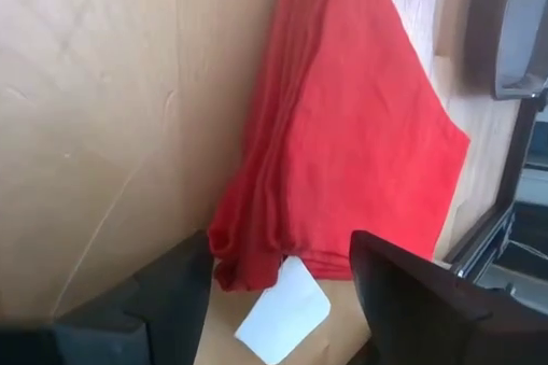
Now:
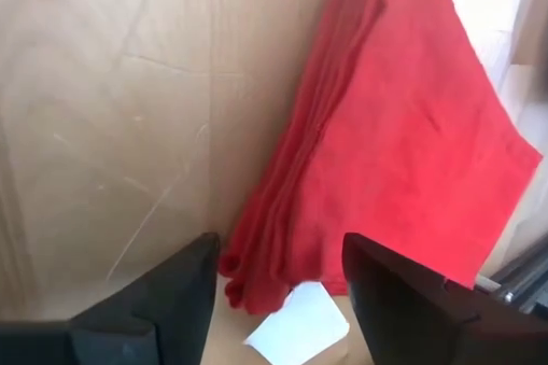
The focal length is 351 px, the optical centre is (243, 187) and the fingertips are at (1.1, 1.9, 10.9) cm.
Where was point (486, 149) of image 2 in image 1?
[426, 131]
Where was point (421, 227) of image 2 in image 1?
[382, 205]
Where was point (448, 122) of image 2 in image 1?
[393, 103]
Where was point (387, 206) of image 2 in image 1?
[352, 183]
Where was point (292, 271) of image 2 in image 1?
[288, 237]
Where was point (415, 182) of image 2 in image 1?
[372, 161]
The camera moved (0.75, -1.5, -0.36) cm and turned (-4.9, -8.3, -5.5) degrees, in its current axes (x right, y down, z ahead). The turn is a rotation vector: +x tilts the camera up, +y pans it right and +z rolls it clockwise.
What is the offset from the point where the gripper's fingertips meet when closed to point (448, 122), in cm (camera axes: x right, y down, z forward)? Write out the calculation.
In image 1: (393, 103)
Lens distortion: small
With the camera's turn undone = (393, 103) rotated by (4.9, 8.3, 5.5) degrees = (472, 81)
Parallax in y = 81 - 122 = -41 px
Pixels from centre = 81 - 187 = -106 px
Depth = (focal length * move down - pixels from centre * move ahead) / parallax = (351 * (-1.5) - (-106) * (-0.36)) / (-41) = (-526.5 - 38.16) / (-41) = -564.66 / (-41) = 13.8 cm
Right of the camera = (x - centre x) * depth / focal length = (448 - 243) * 13.8 / 351 = 8.1 cm
Down from the camera = (y - centre y) * depth / focal length = (122 - 187) * 13.8 / 351 = -2.6 cm
From the fingertips = (right, down, depth) - fingertips = (8.1, -2.6, 13.8) - (1.1, 1.9, 10.9) = (7.0, -4.5, 2.9) cm
If I closed now, would that point be between the fingertips? no
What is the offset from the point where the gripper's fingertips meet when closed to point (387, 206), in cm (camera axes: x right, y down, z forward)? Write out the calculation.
In image 1: (352, 183)
Lens distortion: small
With the camera's turn undone = (352, 183) rotated by (4.9, 8.3, 5.5) degrees = (413, 165)
Parallax in y = 165 - 206 = -41 px
Pixels from centre = 165 - 187 = -22 px
Depth = (focal length * move down - pixels from centre * move ahead) / parallax = (351 * (-1.5) - (-22) * (-0.36)) / (-41) = (-526.5 - 7.92) / (-41) = -534.42 / (-41) = 13.0 cm
Right of the camera = (x - centre x) * depth / focal length = (387 - 243) * 13.0 / 351 = 5.3 cm
Down from the camera = (y - centre y) * depth / focal length = (206 - 187) * 13.0 / 351 = 0.7 cm
From the fingertips = (right, down, depth) - fingertips = (5.3, 0.7, 13.0) - (1.1, 1.9, 10.9) = (4.2, -1.2, 2.1) cm
If I closed now, would that point be between the fingertips? no
